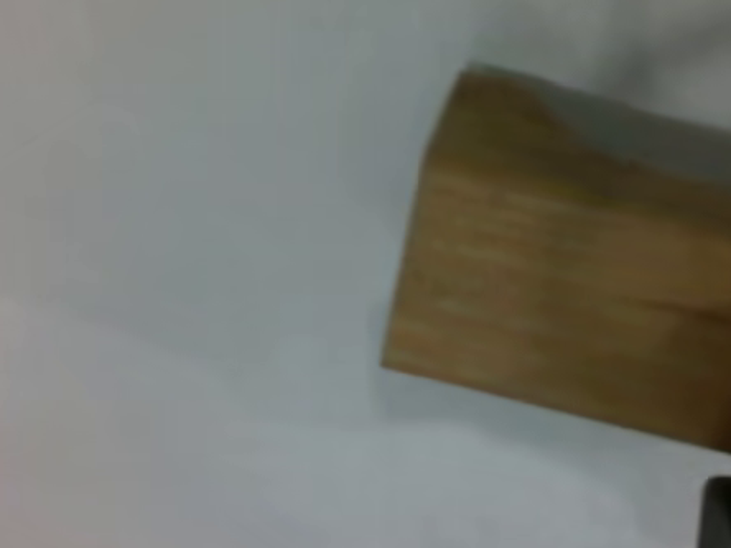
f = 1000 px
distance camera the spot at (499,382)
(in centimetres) 12.9 cm
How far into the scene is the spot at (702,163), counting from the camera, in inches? 5.5 in
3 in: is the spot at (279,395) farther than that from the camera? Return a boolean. True
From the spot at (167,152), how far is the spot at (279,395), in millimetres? 43 mm
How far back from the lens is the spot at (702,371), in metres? 0.122 m
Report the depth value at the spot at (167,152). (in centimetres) 15.2 cm
